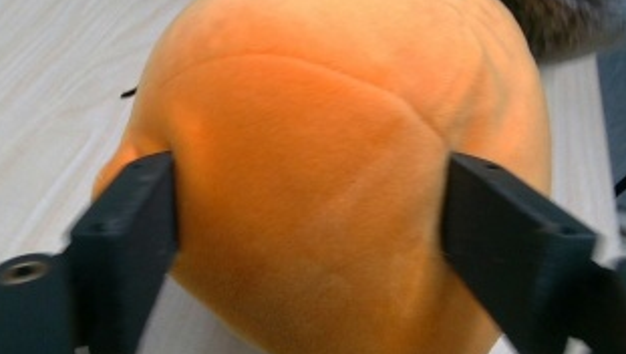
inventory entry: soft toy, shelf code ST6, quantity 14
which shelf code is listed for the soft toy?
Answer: the soft toy's shelf code is ST6.
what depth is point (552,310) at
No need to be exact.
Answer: 0.07 m
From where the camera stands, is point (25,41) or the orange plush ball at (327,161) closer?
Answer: The orange plush ball at (327,161)
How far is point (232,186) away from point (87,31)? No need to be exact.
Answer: 0.22 m
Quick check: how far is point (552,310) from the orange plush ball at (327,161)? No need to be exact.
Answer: 0.04 m
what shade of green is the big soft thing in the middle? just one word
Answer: orange
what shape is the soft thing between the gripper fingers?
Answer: rounded and a bit lumpy
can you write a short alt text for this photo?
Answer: a soft orange plush sits between two black gripper fingers above a pale surface.
